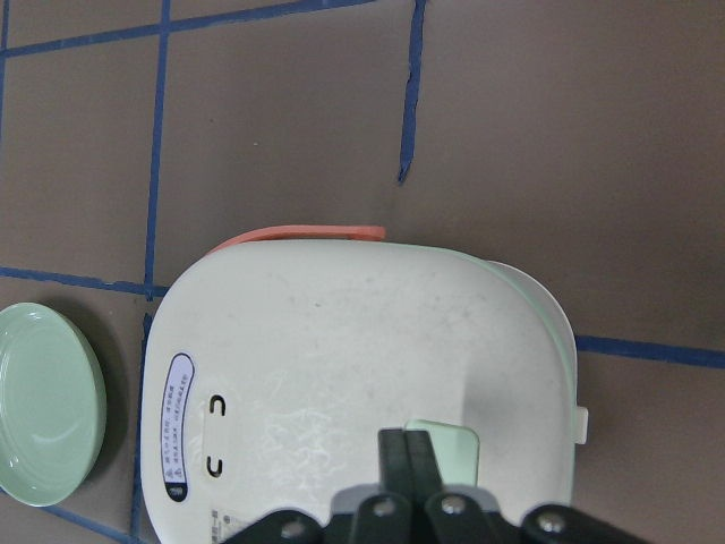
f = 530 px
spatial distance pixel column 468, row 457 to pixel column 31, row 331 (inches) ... 20.8
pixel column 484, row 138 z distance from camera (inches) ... 14.1
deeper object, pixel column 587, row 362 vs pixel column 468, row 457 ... pixel column 587, row 362
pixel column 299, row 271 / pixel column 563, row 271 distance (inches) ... 7.9
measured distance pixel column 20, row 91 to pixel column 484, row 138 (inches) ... 19.9
